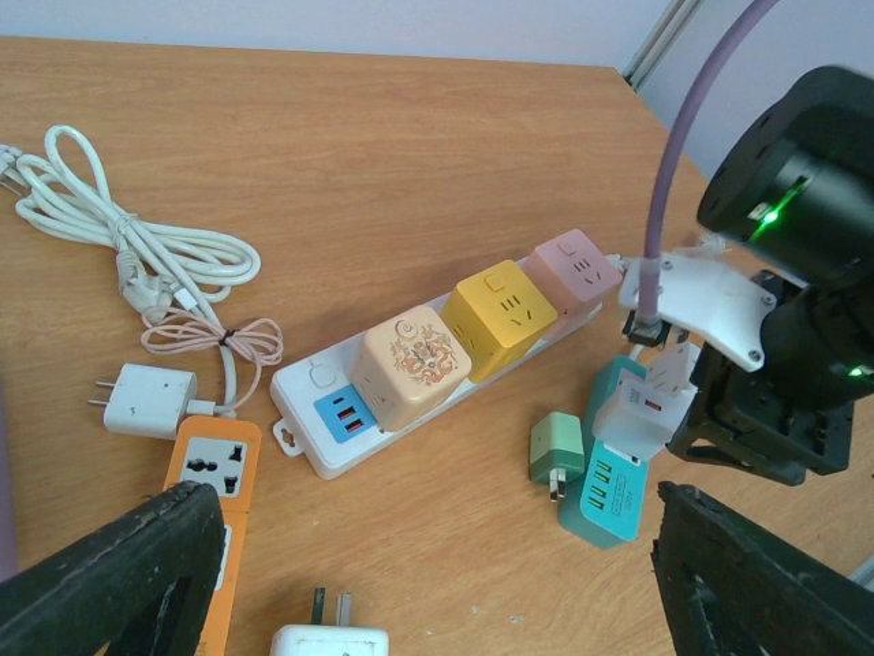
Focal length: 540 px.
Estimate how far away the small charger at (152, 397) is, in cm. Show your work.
Physical span ~ 4.3 cm
Edge pixels: (147, 436), (157, 367)
Apparent span = sqrt((157 - 147)**2 + (436 - 367)**2) = 70 px
Distance = focal length * physical span / apparent span = 540 * 4.3 / 70 = 33.2 cm
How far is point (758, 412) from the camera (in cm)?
26.4
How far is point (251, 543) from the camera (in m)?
0.33
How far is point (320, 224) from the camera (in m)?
0.48
